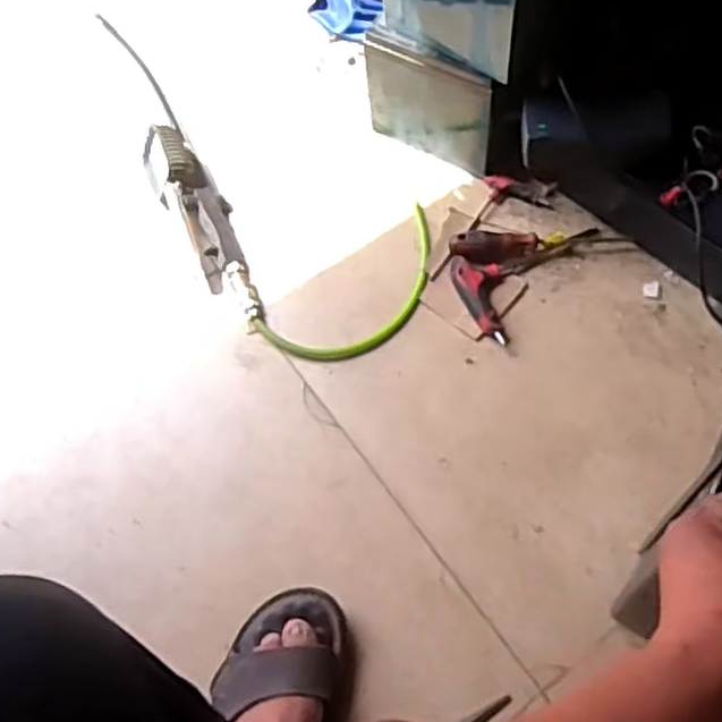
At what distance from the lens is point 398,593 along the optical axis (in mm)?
814

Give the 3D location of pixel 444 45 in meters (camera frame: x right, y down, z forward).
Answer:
(0.097, -0.364, 0.902)

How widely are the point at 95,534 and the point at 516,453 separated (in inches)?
17.76

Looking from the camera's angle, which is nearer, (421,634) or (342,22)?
(421,634)

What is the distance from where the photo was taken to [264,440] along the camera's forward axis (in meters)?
0.909

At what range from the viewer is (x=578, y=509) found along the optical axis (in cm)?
83.2

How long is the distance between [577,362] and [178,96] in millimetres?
676

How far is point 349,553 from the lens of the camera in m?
0.837

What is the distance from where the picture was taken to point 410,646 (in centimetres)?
78.9

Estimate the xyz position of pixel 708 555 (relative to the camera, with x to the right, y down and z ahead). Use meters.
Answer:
(0.186, 0.104, 0.425)

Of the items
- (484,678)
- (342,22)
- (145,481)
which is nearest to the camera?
(484,678)

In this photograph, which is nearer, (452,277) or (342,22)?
(452,277)

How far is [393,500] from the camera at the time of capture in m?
0.863

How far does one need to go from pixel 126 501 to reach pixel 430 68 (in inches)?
24.18

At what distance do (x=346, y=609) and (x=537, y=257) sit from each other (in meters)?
0.470

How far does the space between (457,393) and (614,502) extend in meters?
0.205

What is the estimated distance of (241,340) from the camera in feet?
3.129

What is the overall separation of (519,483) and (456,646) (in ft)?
0.587

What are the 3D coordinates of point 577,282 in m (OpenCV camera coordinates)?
(0.265, -0.095, 0.961)

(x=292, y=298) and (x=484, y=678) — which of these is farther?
(x=292, y=298)

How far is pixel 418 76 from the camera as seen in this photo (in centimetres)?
97.6

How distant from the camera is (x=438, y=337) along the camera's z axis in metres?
0.936

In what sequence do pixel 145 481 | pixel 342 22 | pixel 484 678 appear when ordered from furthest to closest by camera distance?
pixel 342 22
pixel 145 481
pixel 484 678
